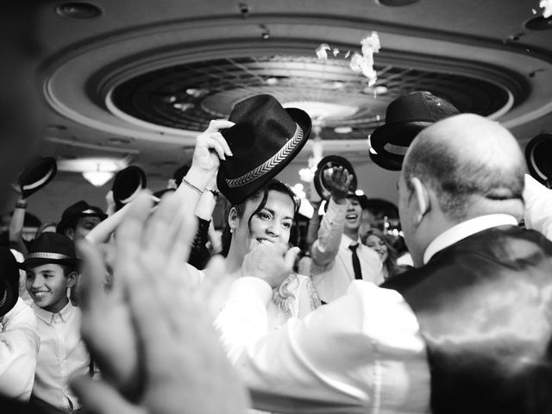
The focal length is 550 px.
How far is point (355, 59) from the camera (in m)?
2.98
